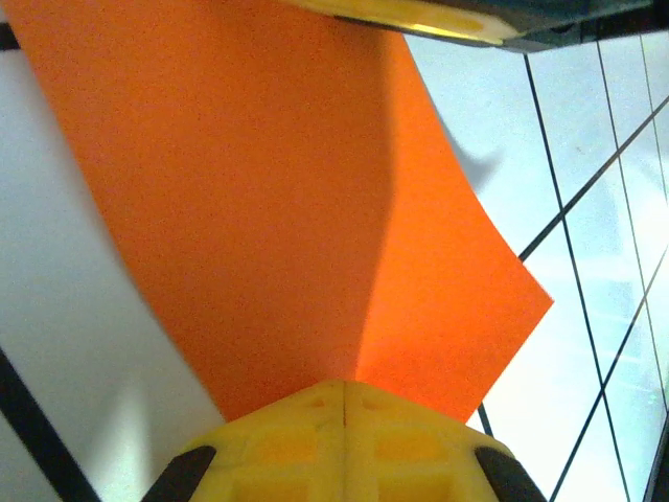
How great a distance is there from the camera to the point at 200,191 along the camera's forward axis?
0.262 feet

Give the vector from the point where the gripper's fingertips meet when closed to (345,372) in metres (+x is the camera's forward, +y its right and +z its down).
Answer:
(0.007, 0.002, -0.005)

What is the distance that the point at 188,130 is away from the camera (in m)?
0.079

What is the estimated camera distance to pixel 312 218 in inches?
3.81

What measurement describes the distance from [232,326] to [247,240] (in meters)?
0.018

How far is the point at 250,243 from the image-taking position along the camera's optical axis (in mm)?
86

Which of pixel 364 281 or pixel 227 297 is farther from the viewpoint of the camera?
pixel 364 281

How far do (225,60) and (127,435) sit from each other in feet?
0.239

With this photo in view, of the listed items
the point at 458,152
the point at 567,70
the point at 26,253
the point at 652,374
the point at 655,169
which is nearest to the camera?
the point at 26,253

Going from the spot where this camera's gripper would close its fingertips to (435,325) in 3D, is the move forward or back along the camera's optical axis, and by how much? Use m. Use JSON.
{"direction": "forward", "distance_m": 0.029}

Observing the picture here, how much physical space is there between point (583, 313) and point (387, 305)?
145 mm

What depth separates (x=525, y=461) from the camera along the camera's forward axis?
0.159 meters

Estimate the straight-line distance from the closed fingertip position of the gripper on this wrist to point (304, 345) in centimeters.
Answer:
1.5

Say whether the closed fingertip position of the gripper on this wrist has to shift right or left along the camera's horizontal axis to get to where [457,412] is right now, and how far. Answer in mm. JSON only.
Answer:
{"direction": "right", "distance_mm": 37}

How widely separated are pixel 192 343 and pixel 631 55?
342mm

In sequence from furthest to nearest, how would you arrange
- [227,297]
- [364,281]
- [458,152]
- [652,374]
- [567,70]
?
[652,374] > [567,70] > [458,152] > [364,281] > [227,297]

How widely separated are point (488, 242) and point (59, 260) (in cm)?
12.7

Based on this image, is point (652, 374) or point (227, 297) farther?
point (652, 374)

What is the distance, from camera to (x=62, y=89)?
0.065 metres

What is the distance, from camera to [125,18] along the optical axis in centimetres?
7.2

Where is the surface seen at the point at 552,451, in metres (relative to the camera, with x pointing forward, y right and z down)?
(0.175, 0.094, 0.085)

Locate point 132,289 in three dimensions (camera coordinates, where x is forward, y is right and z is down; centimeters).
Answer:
(7.1, -3.5, 0.6)

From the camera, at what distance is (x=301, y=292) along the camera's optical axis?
0.094 meters

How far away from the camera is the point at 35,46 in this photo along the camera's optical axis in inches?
2.49

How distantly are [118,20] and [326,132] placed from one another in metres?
0.048

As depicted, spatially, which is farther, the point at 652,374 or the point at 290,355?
the point at 652,374

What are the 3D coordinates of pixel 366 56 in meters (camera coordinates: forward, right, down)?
(0.110, 0.009, -0.052)
